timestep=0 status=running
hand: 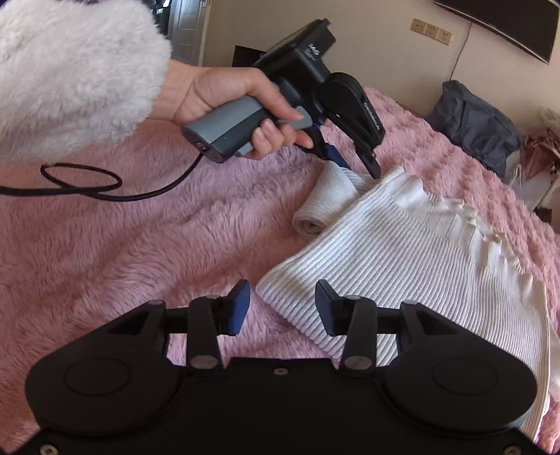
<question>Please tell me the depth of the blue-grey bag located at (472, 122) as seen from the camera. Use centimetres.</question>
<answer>About 99.4 centimeters.</answer>
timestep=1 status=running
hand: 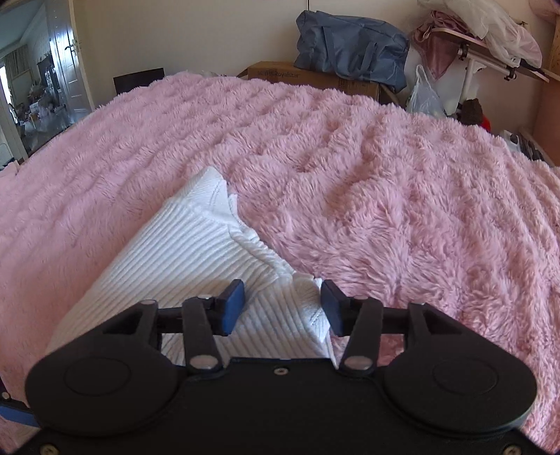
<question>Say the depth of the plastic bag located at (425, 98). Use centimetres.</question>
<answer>The plastic bag located at (425, 98) sits about 94.8 centimeters away.</answer>
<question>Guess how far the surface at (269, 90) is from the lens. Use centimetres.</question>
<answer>Roughly 52.4 centimeters from the viewpoint.</answer>
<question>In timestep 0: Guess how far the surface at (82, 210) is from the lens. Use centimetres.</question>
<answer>The camera is 20.2 centimeters from the surface at (82, 210).</answer>
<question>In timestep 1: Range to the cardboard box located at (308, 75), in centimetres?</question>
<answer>About 109.7 centimeters from the camera.</answer>
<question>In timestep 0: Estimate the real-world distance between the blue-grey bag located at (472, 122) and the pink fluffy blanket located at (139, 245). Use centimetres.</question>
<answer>Approximately 146.4 centimeters.</answer>
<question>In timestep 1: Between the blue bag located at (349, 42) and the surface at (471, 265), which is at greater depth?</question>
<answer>The blue bag located at (349, 42) is further away.</answer>
